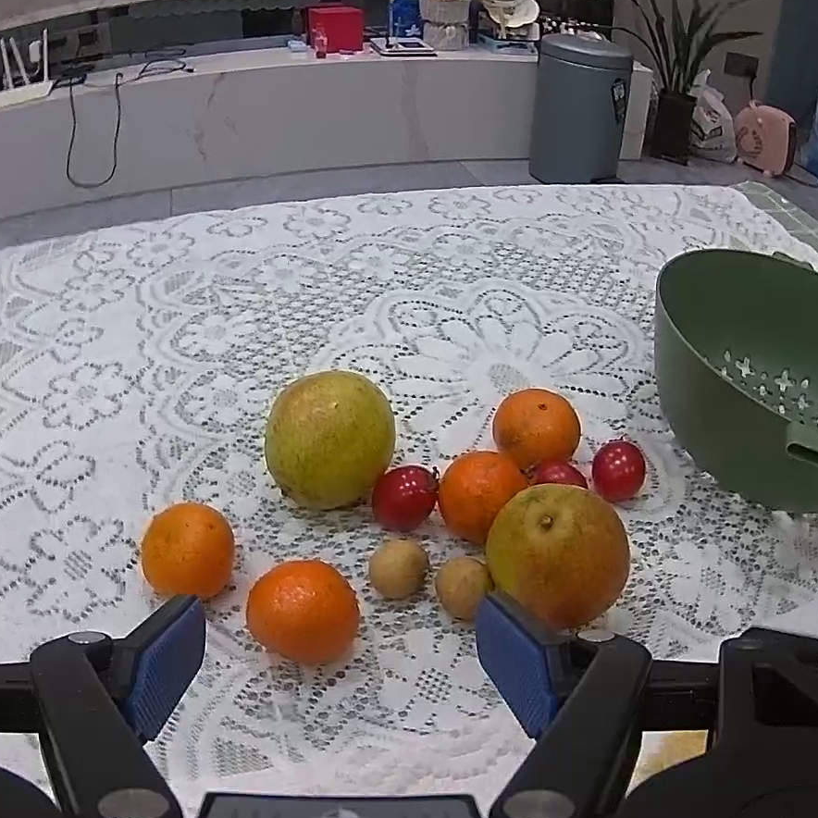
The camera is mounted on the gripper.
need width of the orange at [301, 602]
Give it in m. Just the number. 0.046
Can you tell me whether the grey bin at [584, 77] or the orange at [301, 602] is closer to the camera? orange
